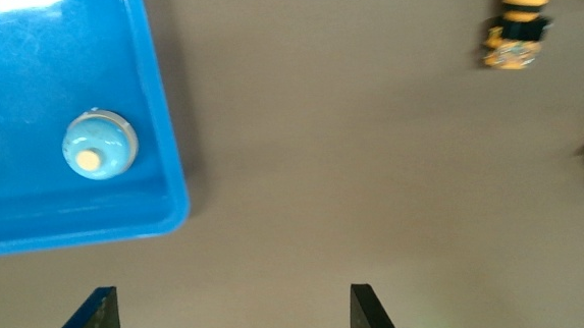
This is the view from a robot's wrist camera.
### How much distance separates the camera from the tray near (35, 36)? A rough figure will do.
About 341 millimeters

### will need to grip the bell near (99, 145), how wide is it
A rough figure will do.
About 63 millimeters

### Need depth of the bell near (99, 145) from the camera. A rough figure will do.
About 343 millimeters

